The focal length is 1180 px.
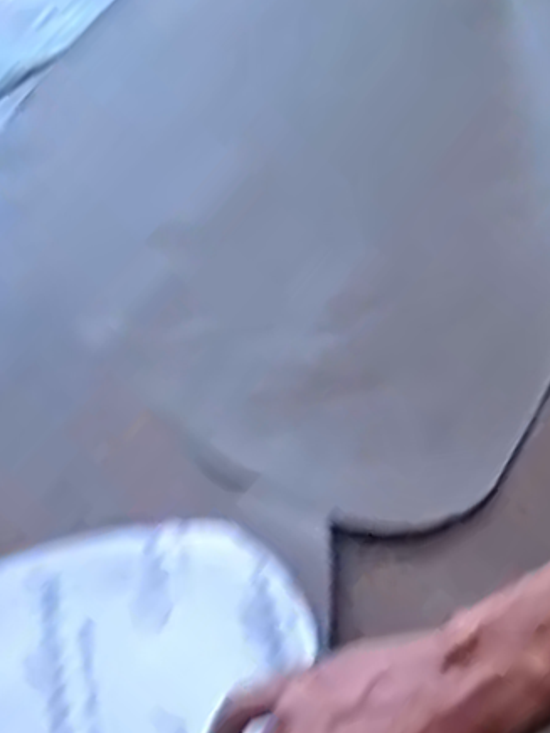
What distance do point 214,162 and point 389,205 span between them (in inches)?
4.39

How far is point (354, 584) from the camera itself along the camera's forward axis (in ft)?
2.009

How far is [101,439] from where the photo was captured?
65.2 cm

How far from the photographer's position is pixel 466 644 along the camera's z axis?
1.593 ft

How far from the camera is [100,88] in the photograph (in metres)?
0.762

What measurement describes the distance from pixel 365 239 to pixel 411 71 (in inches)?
4.91

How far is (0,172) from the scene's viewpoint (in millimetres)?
748

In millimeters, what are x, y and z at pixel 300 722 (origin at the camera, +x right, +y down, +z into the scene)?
(11, 145, 502)

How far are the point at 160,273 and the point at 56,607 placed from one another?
0.627ft

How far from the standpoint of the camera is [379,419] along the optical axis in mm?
651

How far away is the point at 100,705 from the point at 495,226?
1.138ft

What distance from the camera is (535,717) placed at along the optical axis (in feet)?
1.527

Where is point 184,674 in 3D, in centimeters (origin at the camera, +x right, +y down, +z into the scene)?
(-4.4, 15.1, 60.3)

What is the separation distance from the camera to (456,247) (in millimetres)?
697

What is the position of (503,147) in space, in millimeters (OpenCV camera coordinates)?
(142, -136, 716)

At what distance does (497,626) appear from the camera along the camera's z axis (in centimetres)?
47.9
